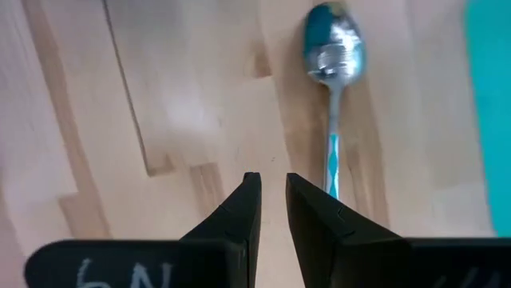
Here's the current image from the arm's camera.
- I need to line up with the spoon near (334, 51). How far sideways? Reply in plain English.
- Compared with the fingertips, the spoon near (334, 51) sits off to the side by 35 millimeters right.
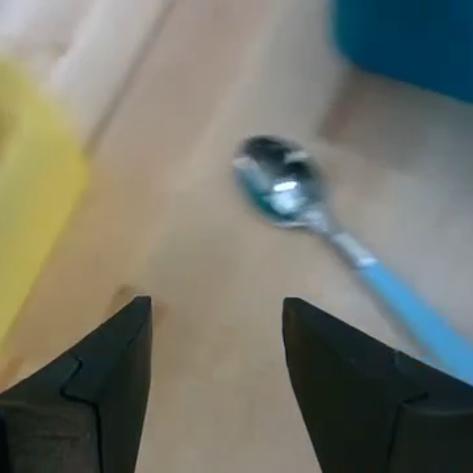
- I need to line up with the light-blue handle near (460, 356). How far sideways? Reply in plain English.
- Compared with the fingertips, the light-blue handle near (460, 356) sits off to the side by 91 millimeters right.
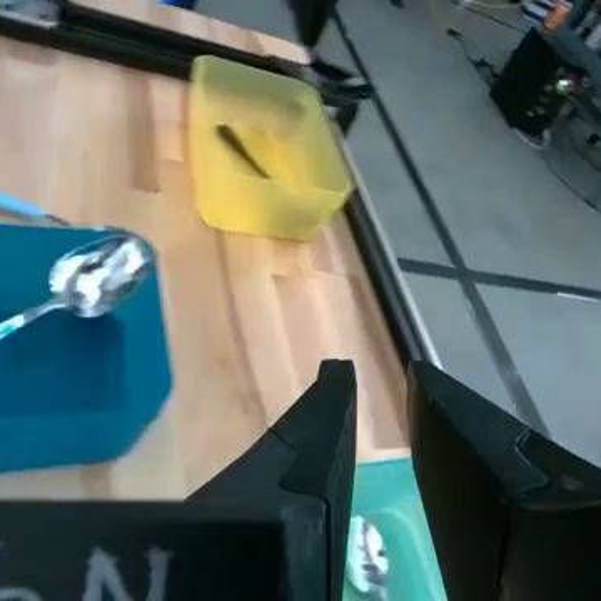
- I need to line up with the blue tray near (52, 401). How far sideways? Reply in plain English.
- Compared with the fingertips, the blue tray near (52, 401) sits off to the side by 179 millimeters left.
